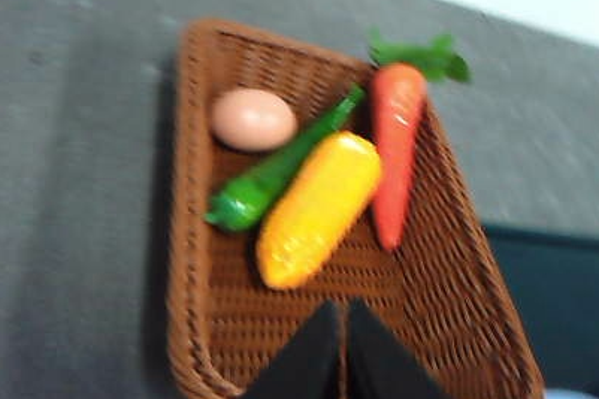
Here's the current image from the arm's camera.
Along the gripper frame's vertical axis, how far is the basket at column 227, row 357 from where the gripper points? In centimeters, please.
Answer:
down by 15.1
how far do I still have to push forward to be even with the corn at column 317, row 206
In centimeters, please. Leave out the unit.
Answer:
25.5
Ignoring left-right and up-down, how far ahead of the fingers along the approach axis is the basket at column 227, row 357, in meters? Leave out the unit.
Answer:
0.188
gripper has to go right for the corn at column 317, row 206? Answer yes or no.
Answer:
no
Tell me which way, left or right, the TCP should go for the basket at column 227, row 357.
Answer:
left
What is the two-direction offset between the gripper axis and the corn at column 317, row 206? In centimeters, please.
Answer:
left by 1.6 and down by 9.6
